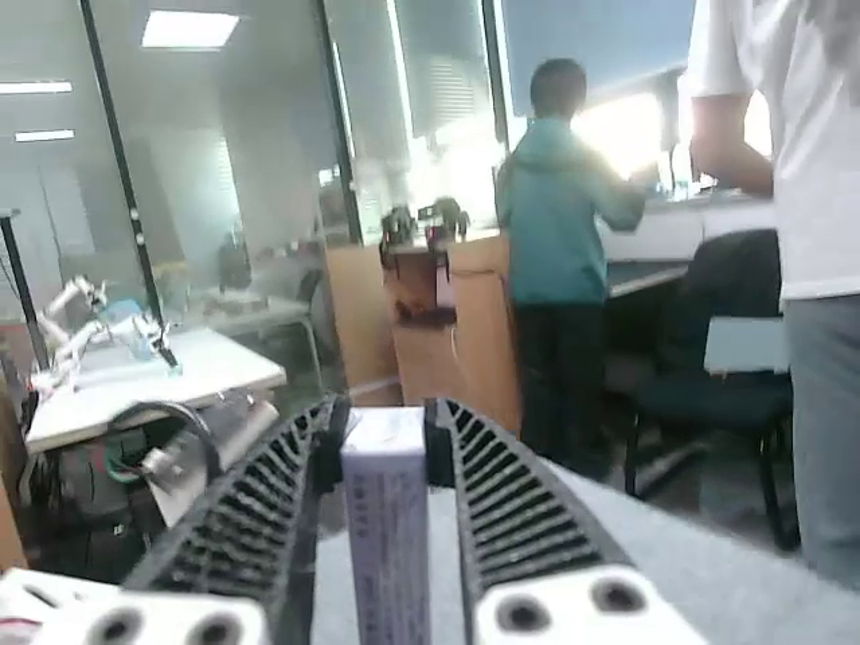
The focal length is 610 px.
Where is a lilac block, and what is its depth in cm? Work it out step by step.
Pixel: (387, 500)
Opposite edges: (348, 528), (427, 524)
Apparent span = sqrt((427 - 348)^2 + (528 - 524)^2) = 79 px
Actual span ≈ 1.6 cm
Depth = focal length * actual span / apparent span = 610 * 1.6 / 79 = 12.4 cm
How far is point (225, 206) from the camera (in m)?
2.403
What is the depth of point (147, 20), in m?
2.274
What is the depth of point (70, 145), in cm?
216.9
